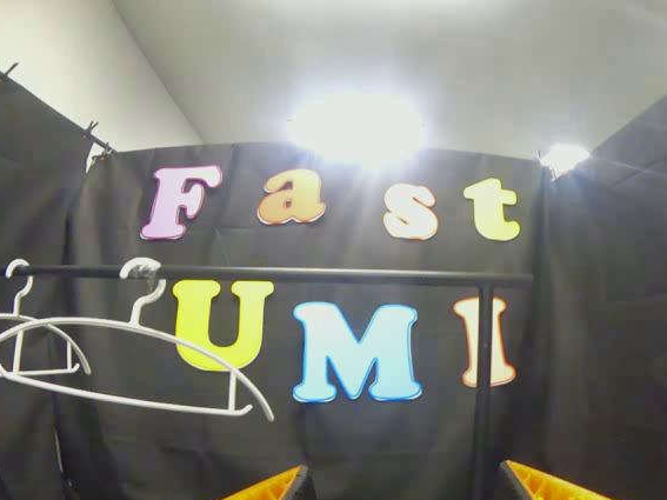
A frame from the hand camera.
Quick check: how far is point (x=326, y=213) from point (x=291, y=206) (inches)? Number only.
4.9

Could you figure out which of point (x=286, y=393) and point (x=326, y=213) is farther away?
point (x=326, y=213)

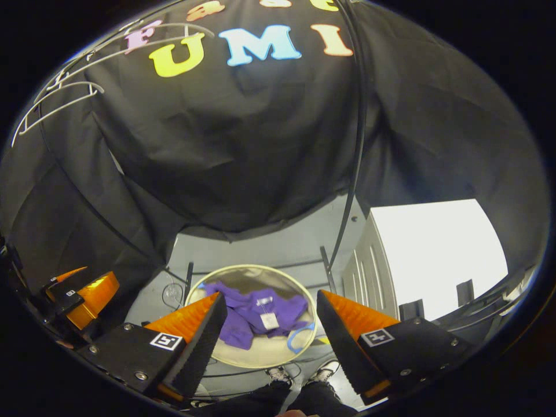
Quick check: how far is point (x=236, y=179) from point (x=402, y=270) (inches)? Number only.
31.8

Could you figure out which of point (x=402, y=270) and point (x=405, y=207) is farther away?
point (x=405, y=207)

